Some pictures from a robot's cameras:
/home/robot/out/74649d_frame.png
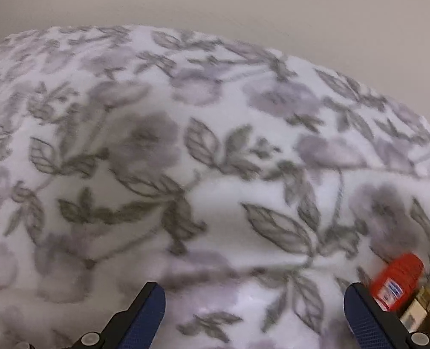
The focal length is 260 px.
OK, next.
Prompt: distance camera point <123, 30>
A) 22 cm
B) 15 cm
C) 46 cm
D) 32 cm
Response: D)

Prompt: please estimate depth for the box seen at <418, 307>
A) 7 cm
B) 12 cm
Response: B)

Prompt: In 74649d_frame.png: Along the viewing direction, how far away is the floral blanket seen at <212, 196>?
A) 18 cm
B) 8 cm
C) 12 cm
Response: A)

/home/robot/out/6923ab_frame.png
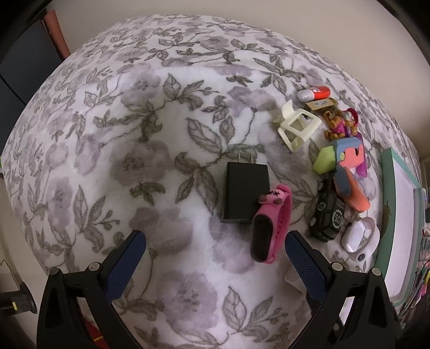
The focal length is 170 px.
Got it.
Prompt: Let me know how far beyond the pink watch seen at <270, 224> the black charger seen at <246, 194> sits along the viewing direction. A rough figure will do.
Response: 2 cm.

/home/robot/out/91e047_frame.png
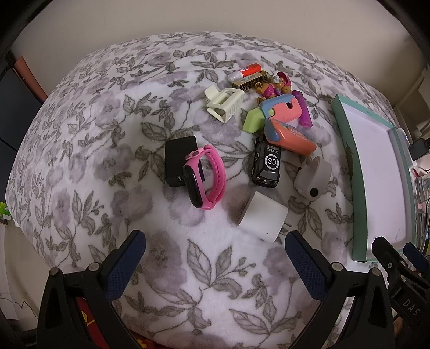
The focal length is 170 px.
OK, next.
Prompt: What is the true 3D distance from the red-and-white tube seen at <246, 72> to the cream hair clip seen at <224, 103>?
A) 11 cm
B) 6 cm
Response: A)

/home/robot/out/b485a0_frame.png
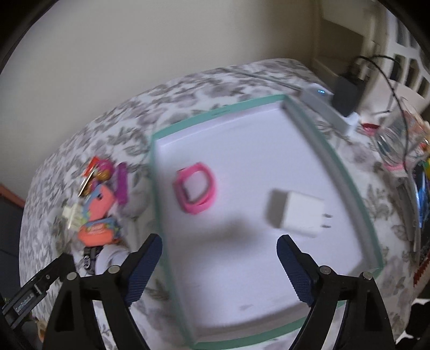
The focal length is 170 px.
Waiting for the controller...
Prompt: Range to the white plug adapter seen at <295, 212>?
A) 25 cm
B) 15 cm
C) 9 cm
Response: B)

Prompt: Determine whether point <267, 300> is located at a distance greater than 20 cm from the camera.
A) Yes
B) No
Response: B)

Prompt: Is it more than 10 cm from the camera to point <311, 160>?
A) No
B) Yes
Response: B)

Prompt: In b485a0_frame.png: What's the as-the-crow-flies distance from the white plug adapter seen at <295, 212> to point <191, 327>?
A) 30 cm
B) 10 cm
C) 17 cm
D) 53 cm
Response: C)

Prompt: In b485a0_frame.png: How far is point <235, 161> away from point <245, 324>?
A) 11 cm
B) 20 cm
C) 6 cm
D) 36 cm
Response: B)

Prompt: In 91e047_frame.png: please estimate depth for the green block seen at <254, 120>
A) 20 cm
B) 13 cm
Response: A)

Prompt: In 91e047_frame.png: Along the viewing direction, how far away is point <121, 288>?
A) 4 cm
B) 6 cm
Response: B)

